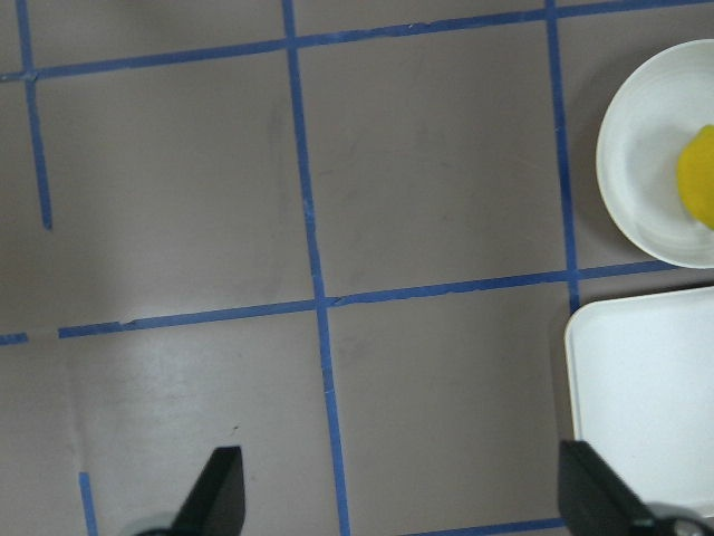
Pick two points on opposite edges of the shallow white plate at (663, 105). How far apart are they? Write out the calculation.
Physical size ≈ 17.3 cm
Edges: (655, 56), (655, 256)
Apparent size = 256 - 56 = 200 px
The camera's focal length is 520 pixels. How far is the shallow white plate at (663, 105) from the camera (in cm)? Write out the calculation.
Distance = focal length · physical size / apparent size = 520 · 17.3 / 200 = 45.0 cm
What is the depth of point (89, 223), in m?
0.48
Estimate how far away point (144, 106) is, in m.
0.47
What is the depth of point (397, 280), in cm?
48.5
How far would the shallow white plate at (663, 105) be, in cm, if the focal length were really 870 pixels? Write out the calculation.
Distance = focal length · physical size / apparent size = 870 · 17.3 / 200 = 75.3 cm
